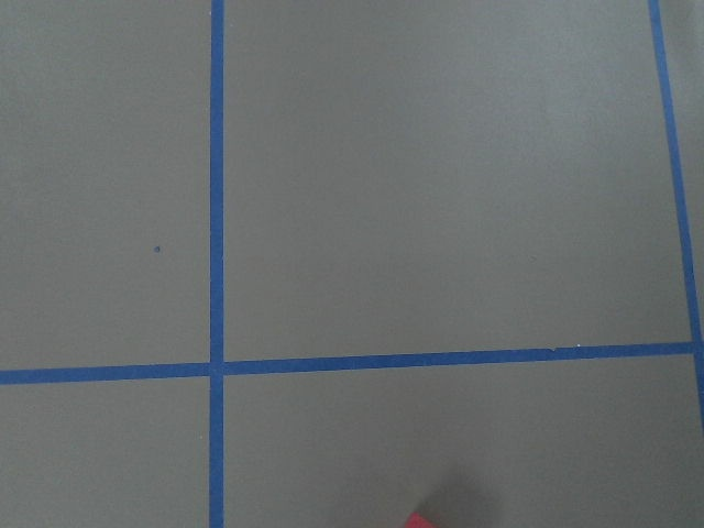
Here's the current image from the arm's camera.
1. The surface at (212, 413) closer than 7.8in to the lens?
no
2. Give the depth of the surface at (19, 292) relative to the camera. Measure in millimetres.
Close to 375mm.
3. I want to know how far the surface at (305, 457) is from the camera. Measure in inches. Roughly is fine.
15in, roughly.
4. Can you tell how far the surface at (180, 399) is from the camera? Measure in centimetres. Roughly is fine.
Roughly 38cm from the viewpoint.
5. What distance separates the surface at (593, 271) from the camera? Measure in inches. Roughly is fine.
I'd say 17in.
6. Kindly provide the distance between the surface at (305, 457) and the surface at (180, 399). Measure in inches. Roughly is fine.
Best guess: 4in.
